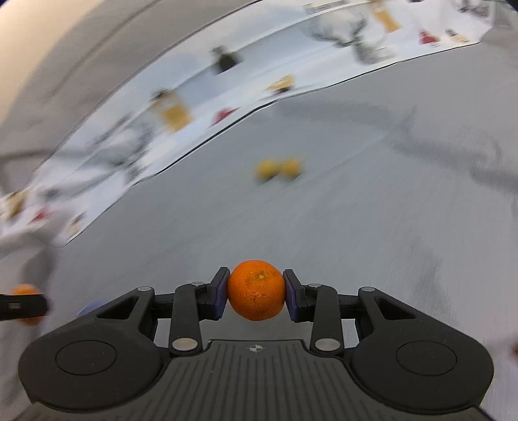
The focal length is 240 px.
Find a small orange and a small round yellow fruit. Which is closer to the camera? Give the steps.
Small orange: pixel (256, 291), depth ≈ 11.3 cm
Small round yellow fruit: pixel (268, 168), depth ≈ 32.0 cm
Compare the depths: 11.3 < 32.0
Closer to the camera: small orange
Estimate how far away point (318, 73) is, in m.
0.42
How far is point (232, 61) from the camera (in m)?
0.45
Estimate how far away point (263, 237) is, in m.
0.27
